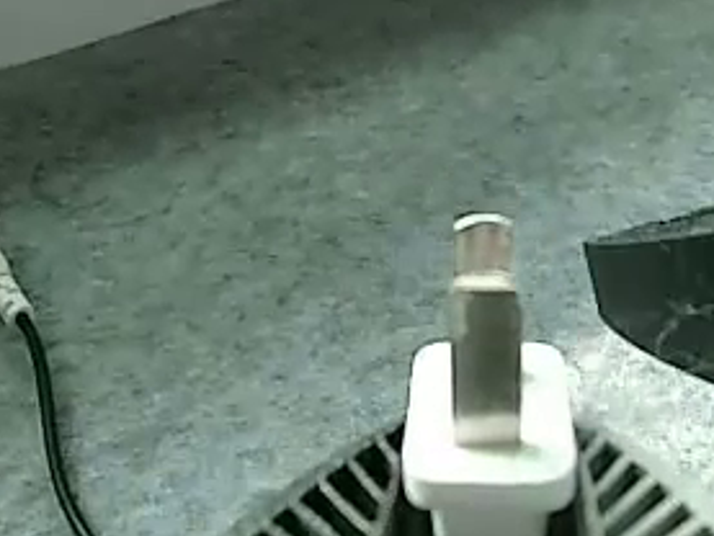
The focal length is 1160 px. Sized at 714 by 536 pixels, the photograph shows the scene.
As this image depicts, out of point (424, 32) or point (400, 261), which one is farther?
point (424, 32)

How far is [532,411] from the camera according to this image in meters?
0.118

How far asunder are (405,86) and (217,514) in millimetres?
215

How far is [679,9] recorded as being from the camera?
478 millimetres

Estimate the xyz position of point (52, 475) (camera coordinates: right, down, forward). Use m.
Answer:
(-0.073, 0.050, 0.296)

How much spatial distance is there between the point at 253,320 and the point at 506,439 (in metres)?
0.232

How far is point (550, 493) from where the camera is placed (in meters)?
0.111

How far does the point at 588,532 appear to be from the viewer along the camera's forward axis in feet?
0.350

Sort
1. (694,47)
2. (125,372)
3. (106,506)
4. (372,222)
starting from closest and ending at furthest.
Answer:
(106,506)
(125,372)
(372,222)
(694,47)

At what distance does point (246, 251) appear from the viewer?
36.9cm

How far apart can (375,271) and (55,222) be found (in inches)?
4.35

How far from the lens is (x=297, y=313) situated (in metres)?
0.342

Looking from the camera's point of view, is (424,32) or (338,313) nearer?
(338,313)

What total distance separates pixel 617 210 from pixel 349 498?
26.5 cm

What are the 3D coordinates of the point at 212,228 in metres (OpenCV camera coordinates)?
(-0.046, -0.013, 0.382)

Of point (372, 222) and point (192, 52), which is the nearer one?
point (372, 222)

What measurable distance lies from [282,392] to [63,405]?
0.189ft

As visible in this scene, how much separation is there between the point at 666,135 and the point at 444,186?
3.22 inches

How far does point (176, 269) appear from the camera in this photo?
36.5cm

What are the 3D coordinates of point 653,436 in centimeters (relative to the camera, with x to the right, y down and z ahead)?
(7.3, 4.2, 28.3)

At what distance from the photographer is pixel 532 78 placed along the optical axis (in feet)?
1.451

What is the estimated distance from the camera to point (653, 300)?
0.476ft

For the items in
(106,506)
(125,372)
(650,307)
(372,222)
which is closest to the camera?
(650,307)
